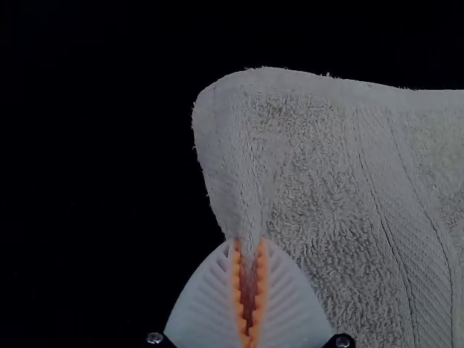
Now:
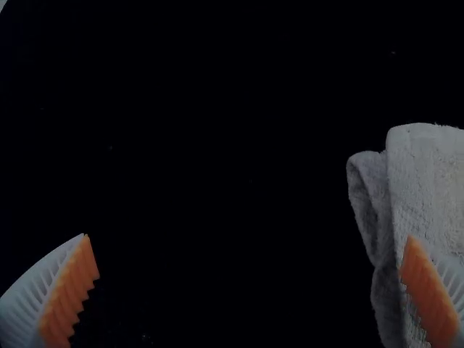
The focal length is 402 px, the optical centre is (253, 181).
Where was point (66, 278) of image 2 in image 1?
on the gripper
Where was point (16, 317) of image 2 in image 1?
on the gripper
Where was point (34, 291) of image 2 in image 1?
on the gripper
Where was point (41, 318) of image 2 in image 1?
on the gripper
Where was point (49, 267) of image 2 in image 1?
on the gripper
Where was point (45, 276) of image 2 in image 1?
on the gripper
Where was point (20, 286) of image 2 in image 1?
on the gripper
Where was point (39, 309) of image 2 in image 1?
on the gripper
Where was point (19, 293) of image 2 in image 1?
on the gripper
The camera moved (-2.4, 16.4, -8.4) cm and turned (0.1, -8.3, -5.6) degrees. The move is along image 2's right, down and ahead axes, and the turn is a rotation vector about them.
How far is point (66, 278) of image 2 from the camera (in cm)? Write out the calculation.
In image 1: it moves with the camera, so can't triangulate
Estimated depth ~ 9.6 cm
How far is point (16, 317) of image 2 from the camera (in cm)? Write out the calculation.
In image 1: it moves with the camera, so can't triangulate
Estimated depth ~ 7.6 cm
